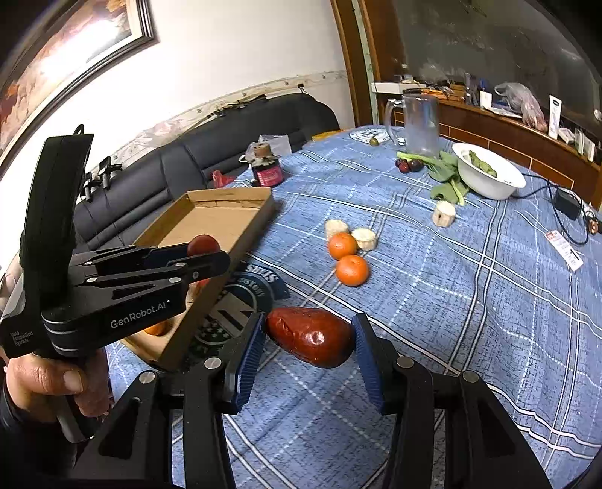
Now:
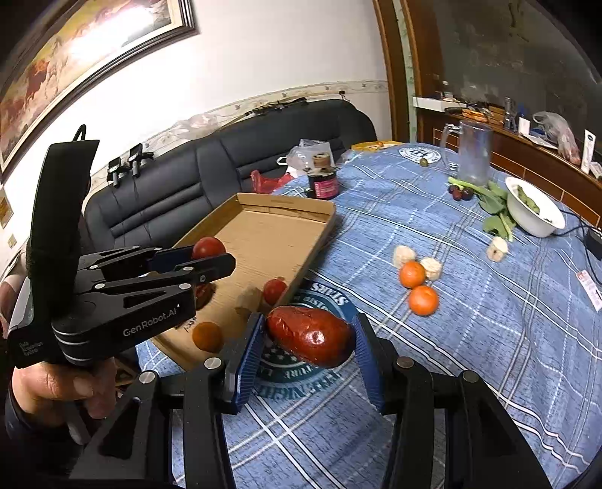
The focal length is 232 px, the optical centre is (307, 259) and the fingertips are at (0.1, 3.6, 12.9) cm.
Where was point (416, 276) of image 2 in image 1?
[344, 246]
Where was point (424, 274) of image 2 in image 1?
[356, 245]
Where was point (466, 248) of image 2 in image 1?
[406, 216]
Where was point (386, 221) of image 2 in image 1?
[323, 199]
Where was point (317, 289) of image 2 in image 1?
[251, 270]
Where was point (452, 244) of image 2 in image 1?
[389, 213]
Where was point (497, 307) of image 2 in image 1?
[441, 271]
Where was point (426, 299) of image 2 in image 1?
[353, 268]
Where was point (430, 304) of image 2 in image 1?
[359, 272]
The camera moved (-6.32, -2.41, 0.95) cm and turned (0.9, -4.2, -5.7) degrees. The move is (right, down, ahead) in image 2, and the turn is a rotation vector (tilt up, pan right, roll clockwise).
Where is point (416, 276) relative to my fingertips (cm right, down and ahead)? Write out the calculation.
Same point in image 1: (344, 246)
Lens distortion: too large to triangulate
Depth ≈ 24.3 cm
Right of the camera ≈ 12.5 cm
Down from the camera ≈ 2.0 cm
From the fingertips = (right, down, depth) − fingertips = (12.5, 2.0, 24.3) − (0.1, 3.6, 12.9) = (12.4, -1.6, 11.4) cm
Is that point where the fingertips would close? no
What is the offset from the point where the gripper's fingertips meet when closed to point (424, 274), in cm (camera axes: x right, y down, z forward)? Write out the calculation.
Same point in image 1: (356, 245)
Lens distortion: too large to triangulate
Depth ≈ 24.5 cm
Right of the camera ≈ 13.7 cm
Down from the camera ≈ 1.8 cm
From the fingertips = (right, down, depth) − fingertips = (13.7, 1.8, 24.5) − (0.1, 3.6, 12.9) = (13.6, -1.8, 11.6) cm
Is that point where the fingertips would close? no
